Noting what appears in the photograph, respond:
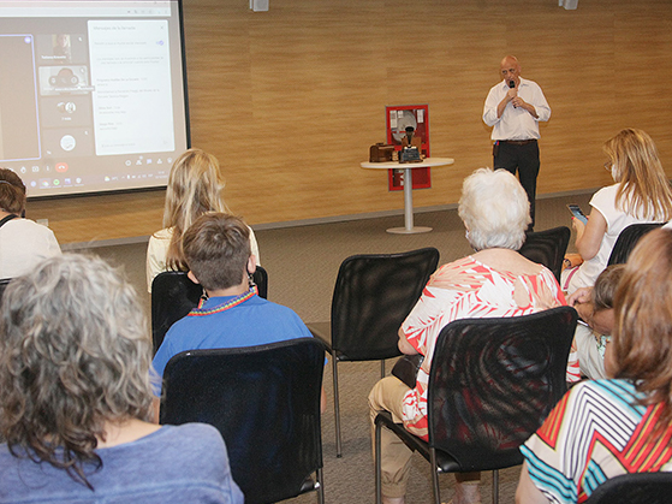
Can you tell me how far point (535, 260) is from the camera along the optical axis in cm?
357

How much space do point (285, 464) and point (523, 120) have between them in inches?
249

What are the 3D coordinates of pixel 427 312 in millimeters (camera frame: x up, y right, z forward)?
(-181, 275, 2359)

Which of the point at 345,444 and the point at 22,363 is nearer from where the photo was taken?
the point at 22,363

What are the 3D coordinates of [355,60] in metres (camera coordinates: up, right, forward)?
(2.37, 0.24, 9.61)

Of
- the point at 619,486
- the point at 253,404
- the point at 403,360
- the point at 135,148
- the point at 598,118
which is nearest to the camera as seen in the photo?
the point at 619,486

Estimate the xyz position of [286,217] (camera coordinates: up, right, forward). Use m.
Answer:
(0.43, -0.60, 9.50)

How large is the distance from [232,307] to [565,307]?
91 centimetres

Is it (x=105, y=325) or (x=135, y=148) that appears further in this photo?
(x=135, y=148)

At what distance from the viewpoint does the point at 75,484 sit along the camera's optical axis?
1.21 meters

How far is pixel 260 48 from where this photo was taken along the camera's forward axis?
29.8ft

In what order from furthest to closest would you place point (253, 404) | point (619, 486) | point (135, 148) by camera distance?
point (135, 148), point (253, 404), point (619, 486)

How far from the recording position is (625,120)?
11.4 metres

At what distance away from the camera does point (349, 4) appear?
31.1 feet

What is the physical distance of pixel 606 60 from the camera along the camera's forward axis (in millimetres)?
11153

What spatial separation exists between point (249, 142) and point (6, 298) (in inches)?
316

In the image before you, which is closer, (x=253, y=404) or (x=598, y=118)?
(x=253, y=404)

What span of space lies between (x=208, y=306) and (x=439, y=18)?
8629 millimetres

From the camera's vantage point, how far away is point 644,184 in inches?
139

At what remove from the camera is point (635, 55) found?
1135 centimetres

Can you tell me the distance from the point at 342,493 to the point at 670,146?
10.4 meters

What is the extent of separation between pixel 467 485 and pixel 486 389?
704 millimetres

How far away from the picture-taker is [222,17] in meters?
8.86
